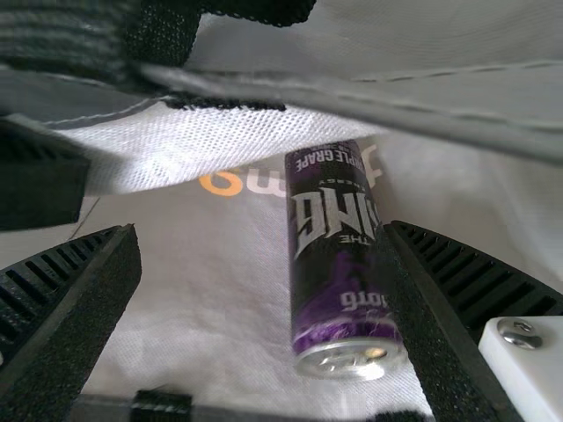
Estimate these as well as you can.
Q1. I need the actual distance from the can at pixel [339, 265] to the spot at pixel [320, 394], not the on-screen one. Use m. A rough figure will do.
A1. The real-world distance between the can at pixel [339, 265] and the spot at pixel [320, 394] is approximately 0.07 metres.

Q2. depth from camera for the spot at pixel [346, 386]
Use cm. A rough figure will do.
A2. Seen from the camera, the spot at pixel [346, 386] lies at a depth of 18 centimetres.

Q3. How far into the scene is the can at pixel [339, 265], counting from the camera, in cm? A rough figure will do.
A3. The depth of the can at pixel [339, 265] is 18 centimetres.

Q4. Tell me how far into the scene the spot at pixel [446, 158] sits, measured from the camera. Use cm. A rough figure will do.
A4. From the viewpoint of this photo, the spot at pixel [446, 158] is 28 centimetres away.

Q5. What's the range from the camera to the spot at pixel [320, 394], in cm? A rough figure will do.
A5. The estimated depth of the spot at pixel [320, 394] from the camera is 18 centimetres.

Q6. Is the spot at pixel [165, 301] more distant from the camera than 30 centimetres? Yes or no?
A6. No

